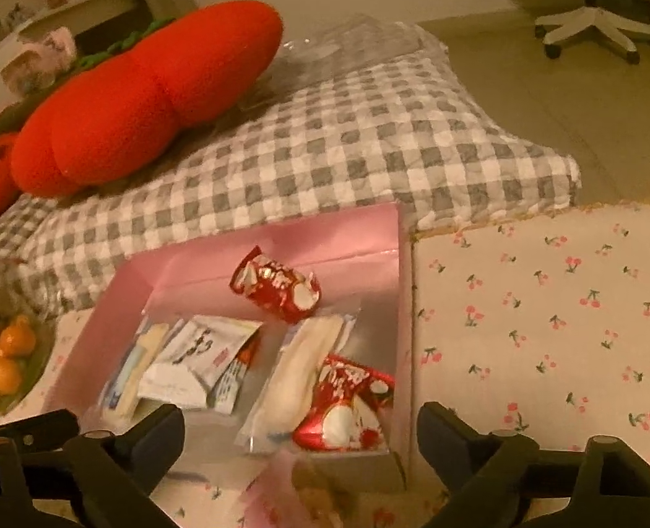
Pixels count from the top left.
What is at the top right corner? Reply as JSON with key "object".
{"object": "wheeled chair base"}
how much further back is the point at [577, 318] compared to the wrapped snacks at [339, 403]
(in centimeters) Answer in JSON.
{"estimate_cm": 3.9}
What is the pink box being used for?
Holding small packaged items
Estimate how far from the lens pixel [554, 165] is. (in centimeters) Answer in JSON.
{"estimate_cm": 34.6}
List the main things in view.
Pink box, wrapped packets, red plush object, checkered fabric, cherry-print cloth, chair base, gripper
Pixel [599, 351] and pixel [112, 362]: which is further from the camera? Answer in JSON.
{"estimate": "pixel [112, 362]"}
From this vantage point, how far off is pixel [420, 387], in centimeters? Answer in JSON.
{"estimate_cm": 26.1}
